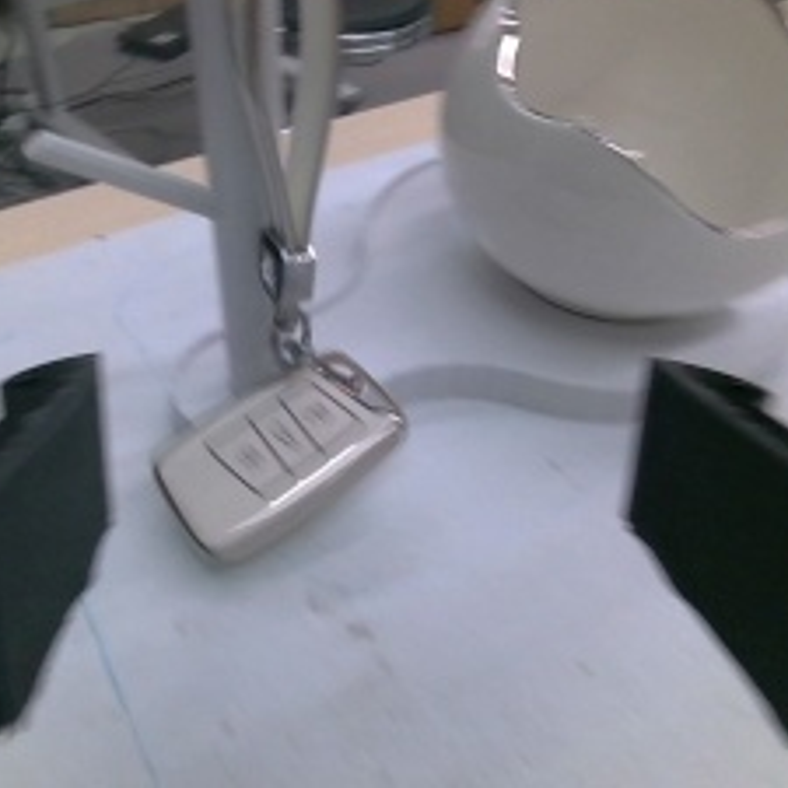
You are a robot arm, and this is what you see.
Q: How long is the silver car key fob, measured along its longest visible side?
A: 7.2 cm.
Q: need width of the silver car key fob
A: 4.1 cm.
